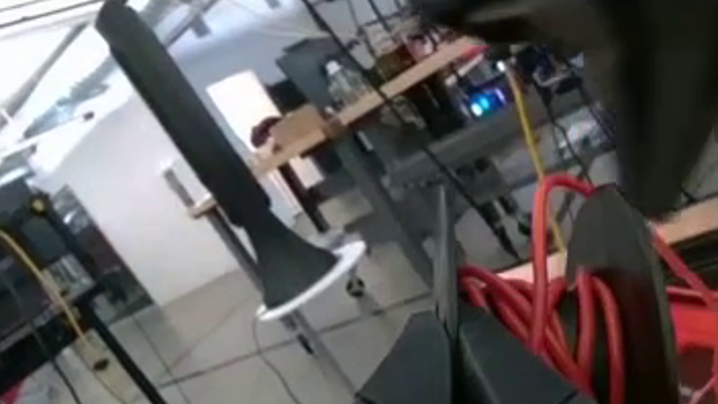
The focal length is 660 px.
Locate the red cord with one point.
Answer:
(584, 329)

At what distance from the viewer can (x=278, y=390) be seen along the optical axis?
3.239m

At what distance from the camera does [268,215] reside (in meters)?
1.953

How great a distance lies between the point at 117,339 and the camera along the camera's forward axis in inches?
110.62

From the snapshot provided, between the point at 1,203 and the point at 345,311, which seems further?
the point at 345,311

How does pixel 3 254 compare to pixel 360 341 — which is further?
pixel 360 341

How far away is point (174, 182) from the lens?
5.195 m

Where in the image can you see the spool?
[443, 266]

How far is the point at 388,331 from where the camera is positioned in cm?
308.1

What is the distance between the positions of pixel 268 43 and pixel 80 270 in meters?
3.044

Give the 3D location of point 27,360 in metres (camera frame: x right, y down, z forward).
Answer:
(-1.235, 0.592, 2.503)

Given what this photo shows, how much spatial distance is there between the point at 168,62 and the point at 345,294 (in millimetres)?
2258

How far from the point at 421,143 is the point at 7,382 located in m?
1.818

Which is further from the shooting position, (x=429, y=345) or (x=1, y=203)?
(x=1, y=203)

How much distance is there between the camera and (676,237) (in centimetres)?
64.4

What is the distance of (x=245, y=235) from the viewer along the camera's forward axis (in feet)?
6.456

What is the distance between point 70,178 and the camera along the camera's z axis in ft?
16.862

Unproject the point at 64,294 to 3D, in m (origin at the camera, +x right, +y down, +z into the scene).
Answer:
(-1.086, 0.345, 2.483)

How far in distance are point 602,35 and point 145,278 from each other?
210.78 inches
